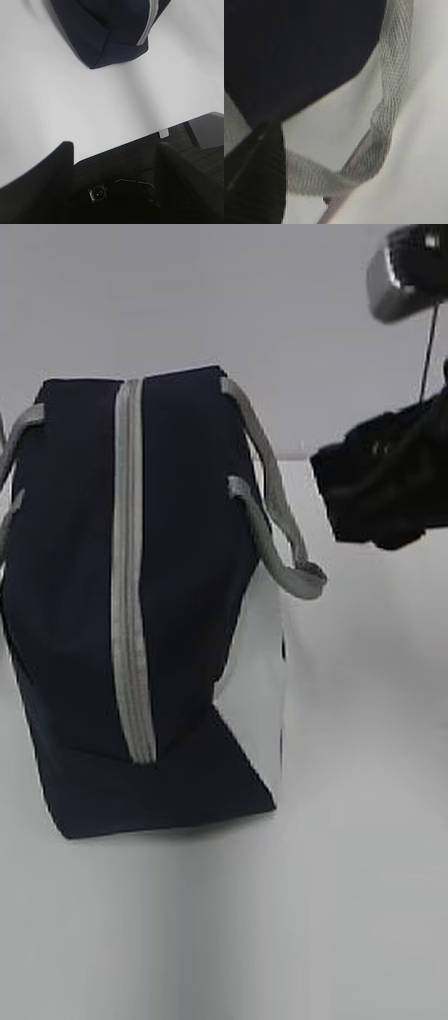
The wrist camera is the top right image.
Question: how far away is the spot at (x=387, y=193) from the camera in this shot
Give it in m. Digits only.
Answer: 0.343

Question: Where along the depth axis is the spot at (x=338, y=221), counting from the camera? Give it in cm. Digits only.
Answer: 33.2

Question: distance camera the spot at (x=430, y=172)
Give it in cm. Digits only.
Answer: 35.2

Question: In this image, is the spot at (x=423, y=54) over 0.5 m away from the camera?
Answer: no

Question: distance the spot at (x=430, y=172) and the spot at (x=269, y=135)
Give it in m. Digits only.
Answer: 0.257

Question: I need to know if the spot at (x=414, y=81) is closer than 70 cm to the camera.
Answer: yes

